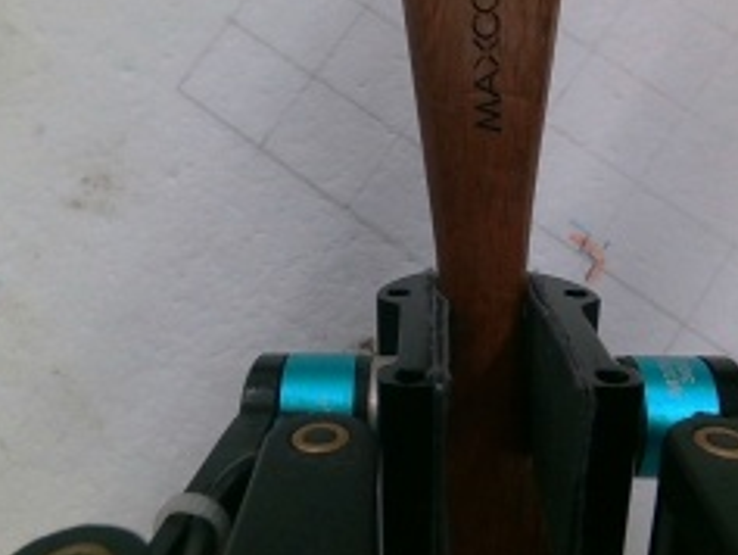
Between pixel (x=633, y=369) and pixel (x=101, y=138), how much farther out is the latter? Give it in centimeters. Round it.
8
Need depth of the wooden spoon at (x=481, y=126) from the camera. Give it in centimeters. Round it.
9
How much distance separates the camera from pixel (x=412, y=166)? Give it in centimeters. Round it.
15
